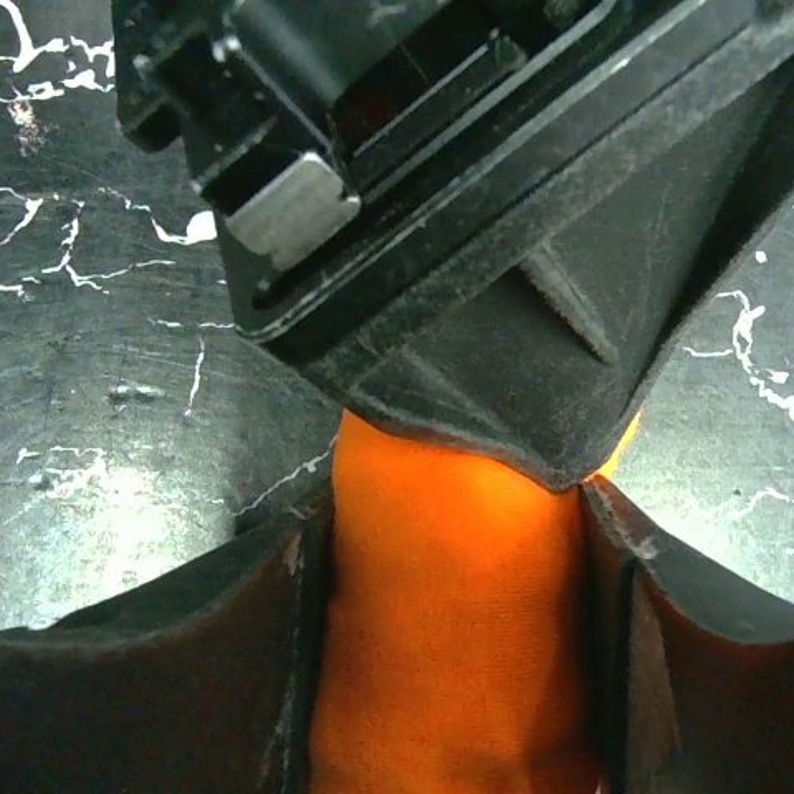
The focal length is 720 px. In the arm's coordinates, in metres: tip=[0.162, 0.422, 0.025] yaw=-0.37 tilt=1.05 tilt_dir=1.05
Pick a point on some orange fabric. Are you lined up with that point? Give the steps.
Orange fabric: pixel (454, 693)
Going straight down, the gripper lands at: (463, 489)
Gap right in the image ≈ -0.008 m
Gap up in the image ≈ -0.033 m
Image right, in the arm's axes = (cos(yaw), sin(yaw)) = (cos(-0.37), sin(-0.37)) = (0.932, -0.362)
Image up, in the arm's axes = (-sin(yaw), cos(yaw)) = (0.362, 0.932)
Move = gap right × image right + gap up × image up = -0.008 × (0.932, -0.362) + (-0.033) × (0.362, 0.932) = (-0.019, -0.028) m
Goal = tip + move = (0.162, 0.422) + (-0.019, -0.028) = (0.143, 0.394) m
Distance to move = √((-0.019)² + (-0.028)²) = 0.034 m
Lined up (within 0.02 m)? 0.034 ≥ 0.02, so no
